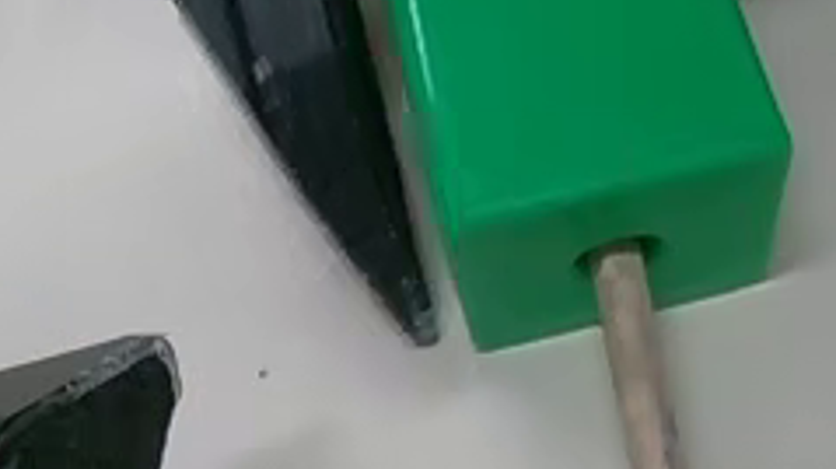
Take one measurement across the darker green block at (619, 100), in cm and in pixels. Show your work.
Physical size ~ 2.8 cm
Opposite edges: (424, 149), (760, 65)
Apparent size = sqrt((760 - 424)**2 + (149 - 65)**2) = 346 px
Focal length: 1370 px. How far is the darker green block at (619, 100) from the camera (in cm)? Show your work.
Distance = focal length * physical size / apparent size = 1370 * 2.8 / 346 = 11.1 cm
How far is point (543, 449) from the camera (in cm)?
12.7
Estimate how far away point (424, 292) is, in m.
0.130
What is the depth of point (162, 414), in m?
0.107
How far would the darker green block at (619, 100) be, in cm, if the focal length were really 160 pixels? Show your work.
Distance = focal length * physical size / apparent size = 160 * 2.8 / 346 = 1.3 cm
